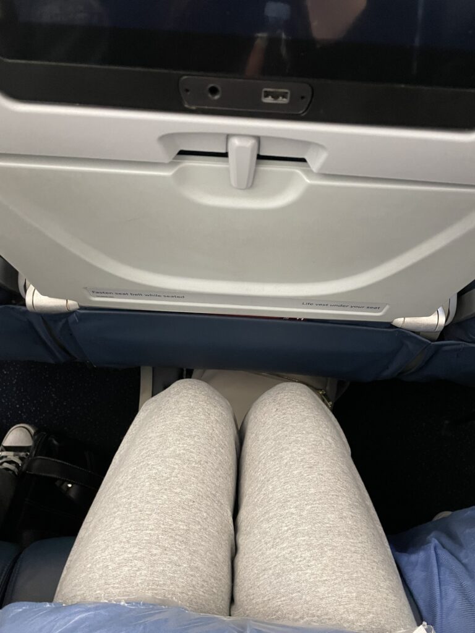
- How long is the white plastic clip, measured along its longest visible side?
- 5.8 centimetres.
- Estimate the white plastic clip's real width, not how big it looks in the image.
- 2.9 centimetres.
